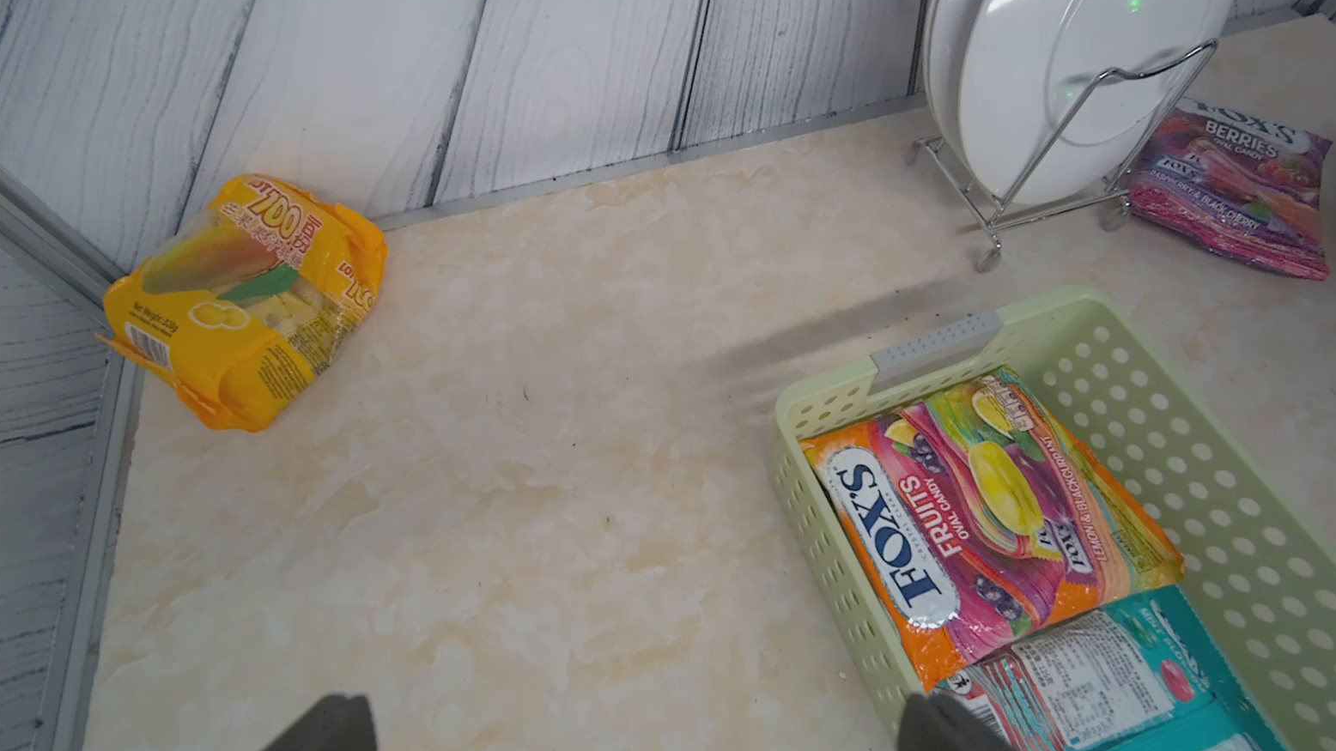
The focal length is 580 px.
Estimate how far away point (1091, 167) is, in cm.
41.0
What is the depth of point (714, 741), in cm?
31.1
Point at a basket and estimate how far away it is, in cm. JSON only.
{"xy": [1071, 326], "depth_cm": 34.2}
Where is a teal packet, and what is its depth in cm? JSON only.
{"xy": [1105, 673], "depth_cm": 28.7}
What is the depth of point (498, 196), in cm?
51.1
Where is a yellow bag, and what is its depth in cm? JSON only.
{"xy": [234, 312], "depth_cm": 38.9}
